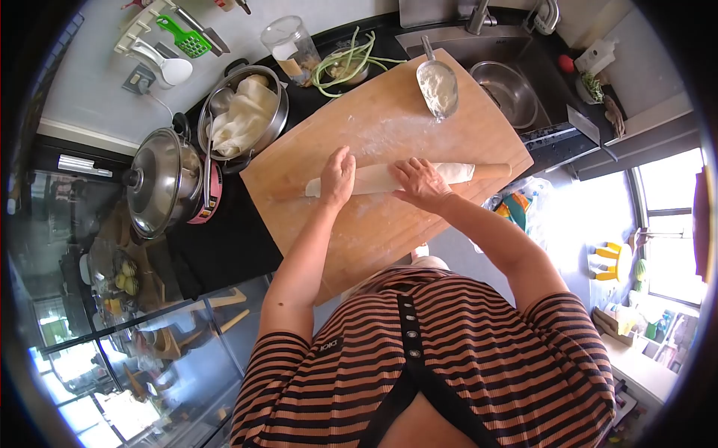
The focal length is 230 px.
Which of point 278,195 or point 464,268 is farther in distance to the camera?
point 464,268

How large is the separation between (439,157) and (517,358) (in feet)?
1.401

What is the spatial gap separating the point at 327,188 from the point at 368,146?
16.1 centimetres

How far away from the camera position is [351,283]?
0.502 meters

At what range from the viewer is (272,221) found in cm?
52.6

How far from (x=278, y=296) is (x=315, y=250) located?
95 mm

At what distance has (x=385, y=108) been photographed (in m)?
0.487

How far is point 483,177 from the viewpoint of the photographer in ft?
1.496

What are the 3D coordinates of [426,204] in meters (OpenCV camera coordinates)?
(0.120, -0.038, 0.403)

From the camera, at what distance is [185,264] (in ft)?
1.853

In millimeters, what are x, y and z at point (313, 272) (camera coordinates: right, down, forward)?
(-71, 74, 350)

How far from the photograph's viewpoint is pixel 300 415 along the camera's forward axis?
5.46 inches

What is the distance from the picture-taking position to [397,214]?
1.594 ft

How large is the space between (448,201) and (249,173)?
1.526 ft

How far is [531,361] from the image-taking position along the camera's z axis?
0.439 feet

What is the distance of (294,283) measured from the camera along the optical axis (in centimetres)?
32.0

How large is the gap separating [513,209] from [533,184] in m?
0.091

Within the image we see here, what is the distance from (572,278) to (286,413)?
1.796m

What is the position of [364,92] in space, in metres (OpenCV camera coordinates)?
(0.011, -0.323, 0.496)
